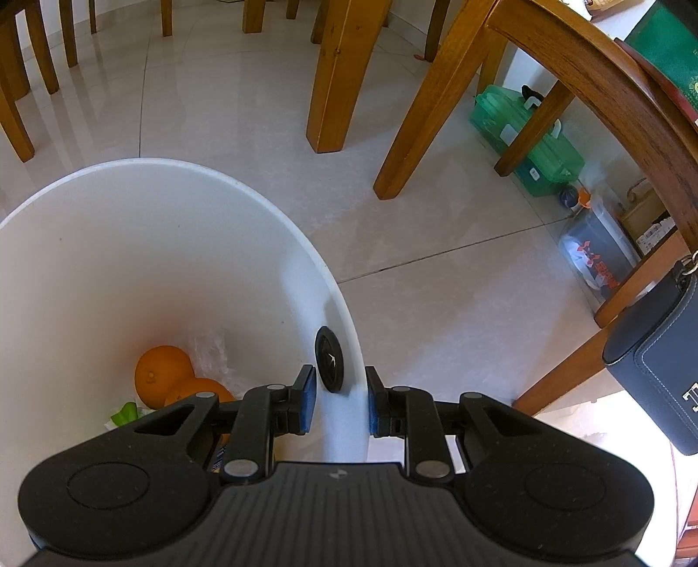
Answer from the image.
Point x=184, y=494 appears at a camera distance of 2 in.
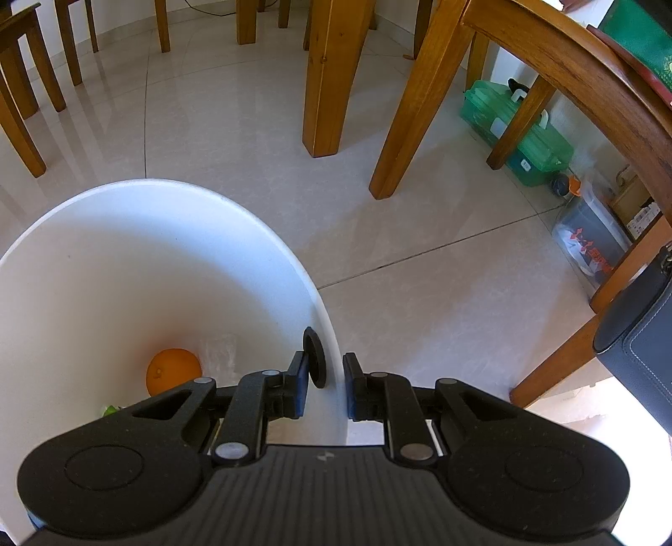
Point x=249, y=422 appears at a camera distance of 3 in.
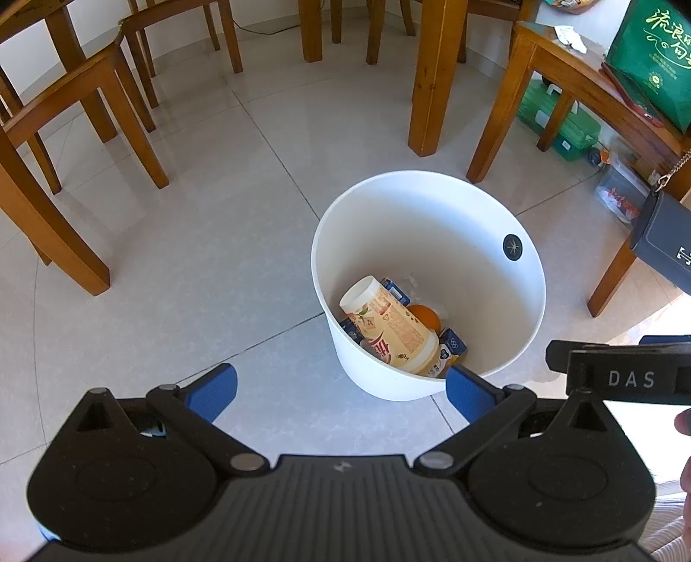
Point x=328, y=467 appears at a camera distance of 2 in.
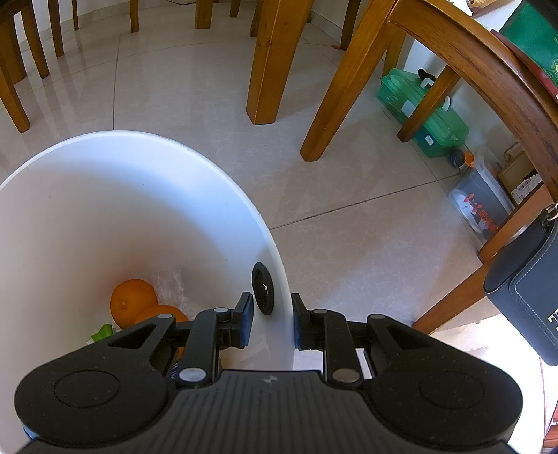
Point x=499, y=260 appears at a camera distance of 8 in.
